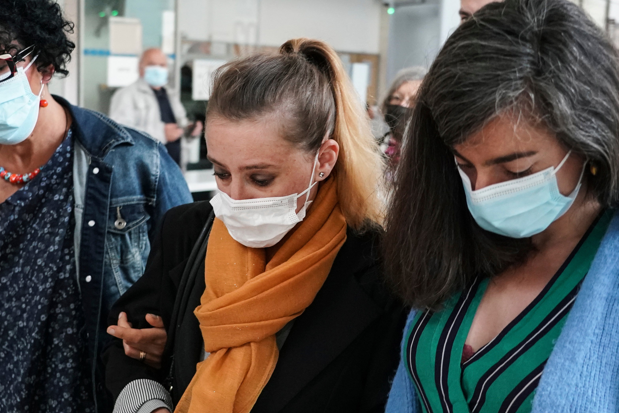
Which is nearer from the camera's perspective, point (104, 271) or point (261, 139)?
point (261, 139)

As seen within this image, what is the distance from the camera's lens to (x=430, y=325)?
1515 millimetres

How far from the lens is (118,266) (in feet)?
7.06

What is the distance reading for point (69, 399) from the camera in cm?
206

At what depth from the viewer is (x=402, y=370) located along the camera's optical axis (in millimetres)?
1563

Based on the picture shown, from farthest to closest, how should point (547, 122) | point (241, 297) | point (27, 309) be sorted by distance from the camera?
point (27, 309) > point (241, 297) > point (547, 122)

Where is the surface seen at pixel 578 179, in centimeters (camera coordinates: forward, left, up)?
(136, -43, 4)

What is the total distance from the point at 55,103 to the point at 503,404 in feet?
4.87

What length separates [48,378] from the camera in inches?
81.8

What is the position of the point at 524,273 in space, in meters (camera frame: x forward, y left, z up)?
(1.46, -0.37, -0.11)

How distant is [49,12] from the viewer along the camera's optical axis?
2178 millimetres

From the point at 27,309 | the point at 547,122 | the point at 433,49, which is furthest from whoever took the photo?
the point at 433,49

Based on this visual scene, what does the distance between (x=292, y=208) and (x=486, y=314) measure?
464mm

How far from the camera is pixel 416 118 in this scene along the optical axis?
1532 millimetres

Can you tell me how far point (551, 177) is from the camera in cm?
133

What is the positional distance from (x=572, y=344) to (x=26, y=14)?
1.54 metres

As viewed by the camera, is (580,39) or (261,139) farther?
(261,139)

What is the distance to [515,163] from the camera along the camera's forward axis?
4.38 ft

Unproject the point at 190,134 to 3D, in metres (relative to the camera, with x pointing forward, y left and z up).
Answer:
(8.75, 1.21, 0.74)

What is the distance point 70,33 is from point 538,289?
1.44 m

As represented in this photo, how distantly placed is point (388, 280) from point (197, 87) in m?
7.63

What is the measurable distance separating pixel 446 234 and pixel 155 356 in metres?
0.75

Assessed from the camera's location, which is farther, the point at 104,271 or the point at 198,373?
the point at 104,271
